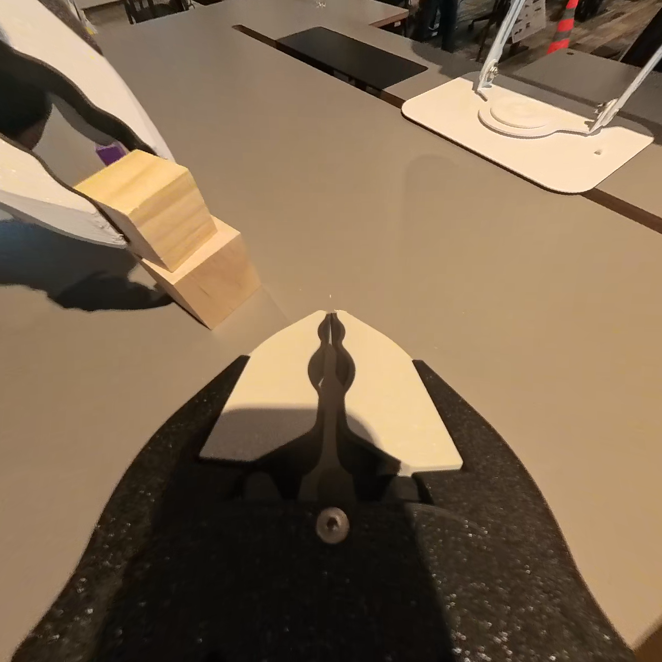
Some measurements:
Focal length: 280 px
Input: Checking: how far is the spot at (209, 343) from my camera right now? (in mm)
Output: 190 mm
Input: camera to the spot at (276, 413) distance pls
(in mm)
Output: 73 mm
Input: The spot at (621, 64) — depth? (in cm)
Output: 136.5 cm
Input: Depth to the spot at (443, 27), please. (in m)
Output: 3.290 m
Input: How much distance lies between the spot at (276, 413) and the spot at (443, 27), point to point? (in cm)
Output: 502.9 cm
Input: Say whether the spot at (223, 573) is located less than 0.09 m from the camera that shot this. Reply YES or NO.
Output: YES
